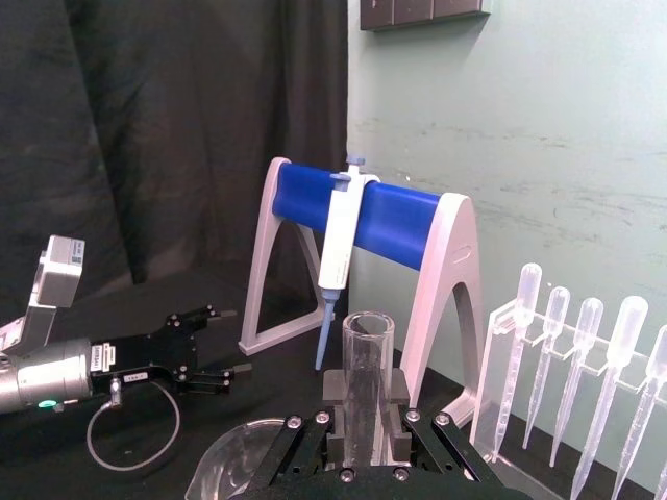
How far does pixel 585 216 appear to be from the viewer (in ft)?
2.061

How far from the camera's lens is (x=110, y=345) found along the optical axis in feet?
1.333

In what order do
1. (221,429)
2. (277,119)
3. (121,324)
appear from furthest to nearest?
(277,119) → (121,324) → (221,429)

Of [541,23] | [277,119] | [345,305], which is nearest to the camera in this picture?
[541,23]

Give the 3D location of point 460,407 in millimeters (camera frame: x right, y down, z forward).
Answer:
(150, 185, 479)

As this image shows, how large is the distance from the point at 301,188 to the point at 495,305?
1.598 feet

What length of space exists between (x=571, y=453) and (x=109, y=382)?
474mm

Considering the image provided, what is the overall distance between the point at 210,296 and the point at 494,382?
21.81 inches

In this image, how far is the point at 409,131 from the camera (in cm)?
82.6

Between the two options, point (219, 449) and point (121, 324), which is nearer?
point (219, 449)

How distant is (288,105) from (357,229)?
515 millimetres

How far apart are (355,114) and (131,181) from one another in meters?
0.486

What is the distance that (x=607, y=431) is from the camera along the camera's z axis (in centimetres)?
68.9

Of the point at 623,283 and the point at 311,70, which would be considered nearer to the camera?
the point at 623,283

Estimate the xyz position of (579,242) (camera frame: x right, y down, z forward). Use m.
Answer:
(0.390, -0.014, 0.643)

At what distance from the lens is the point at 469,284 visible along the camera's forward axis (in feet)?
1.258

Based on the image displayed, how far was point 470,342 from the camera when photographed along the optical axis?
43.5 cm

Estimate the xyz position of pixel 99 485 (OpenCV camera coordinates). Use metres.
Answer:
(-0.229, 0.232, 0.400)

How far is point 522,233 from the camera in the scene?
27.93 inches

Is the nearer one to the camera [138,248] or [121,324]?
[121,324]

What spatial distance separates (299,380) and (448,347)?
462 mm

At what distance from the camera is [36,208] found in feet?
2.172

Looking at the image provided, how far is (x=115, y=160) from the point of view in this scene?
2.337 feet
